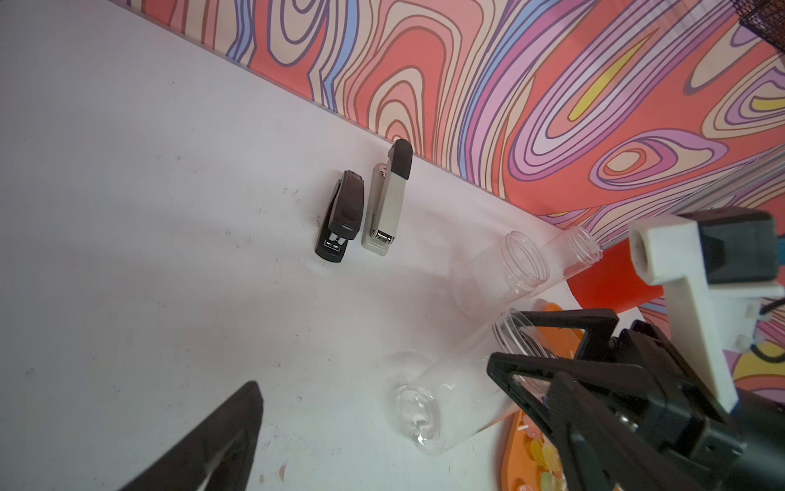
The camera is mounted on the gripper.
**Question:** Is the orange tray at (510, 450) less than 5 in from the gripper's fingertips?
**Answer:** No.

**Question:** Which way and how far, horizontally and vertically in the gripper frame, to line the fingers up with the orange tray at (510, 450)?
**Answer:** 4.4 in to the right, 7.9 in down.

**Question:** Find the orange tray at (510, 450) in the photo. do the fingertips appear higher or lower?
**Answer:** Higher.

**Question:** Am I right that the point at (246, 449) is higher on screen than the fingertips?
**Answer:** No.

